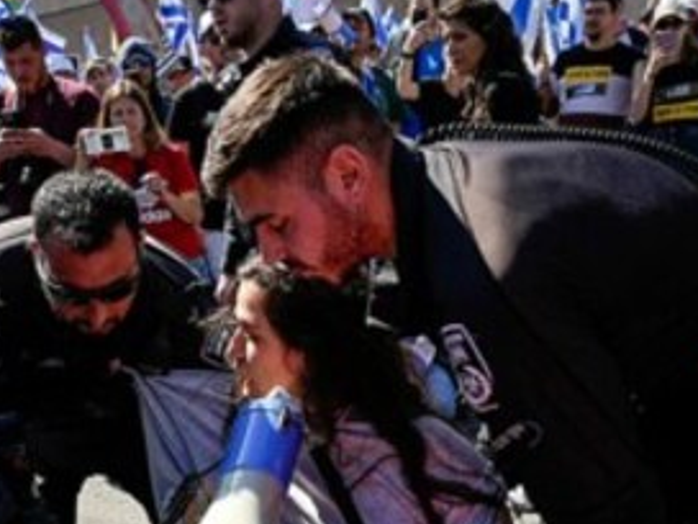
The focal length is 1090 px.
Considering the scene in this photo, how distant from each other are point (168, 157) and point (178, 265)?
2546 mm

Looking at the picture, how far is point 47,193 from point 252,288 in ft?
2.64

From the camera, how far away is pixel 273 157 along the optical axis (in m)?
1.78

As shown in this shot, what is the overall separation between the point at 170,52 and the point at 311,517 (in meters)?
14.3

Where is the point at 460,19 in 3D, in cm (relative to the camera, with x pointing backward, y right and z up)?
(-524, 50, 110)

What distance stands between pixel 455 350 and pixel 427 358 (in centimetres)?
84

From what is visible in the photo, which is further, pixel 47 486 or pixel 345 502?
pixel 47 486

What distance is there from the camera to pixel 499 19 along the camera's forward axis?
5269 mm

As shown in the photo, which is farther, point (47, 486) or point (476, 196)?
point (47, 486)

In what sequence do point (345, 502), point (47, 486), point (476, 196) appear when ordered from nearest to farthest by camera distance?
point (476, 196) < point (345, 502) < point (47, 486)

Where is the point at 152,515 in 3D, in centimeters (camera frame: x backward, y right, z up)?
(-284, -53, -68)

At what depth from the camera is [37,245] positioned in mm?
2735

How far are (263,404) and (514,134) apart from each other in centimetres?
60

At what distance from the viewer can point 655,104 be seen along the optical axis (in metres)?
6.95

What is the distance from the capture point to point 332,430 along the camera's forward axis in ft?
7.04

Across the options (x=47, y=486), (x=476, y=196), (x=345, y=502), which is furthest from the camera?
(x=47, y=486)

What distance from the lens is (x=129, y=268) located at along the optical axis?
8.90 ft

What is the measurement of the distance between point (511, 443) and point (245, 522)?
0.41m

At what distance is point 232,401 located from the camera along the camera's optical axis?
2555 millimetres

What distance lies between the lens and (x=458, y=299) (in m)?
1.52

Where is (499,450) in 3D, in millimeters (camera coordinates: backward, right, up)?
(-1510, 206, -264)

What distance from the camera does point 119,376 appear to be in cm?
287
